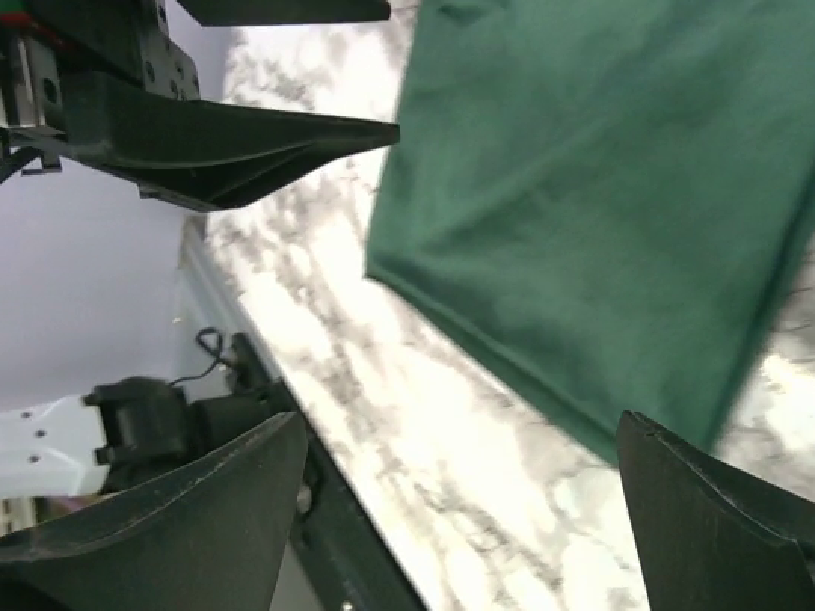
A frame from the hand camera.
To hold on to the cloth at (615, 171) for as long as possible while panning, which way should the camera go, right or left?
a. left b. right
b. right

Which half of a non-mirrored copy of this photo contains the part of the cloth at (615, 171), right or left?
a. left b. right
b. right

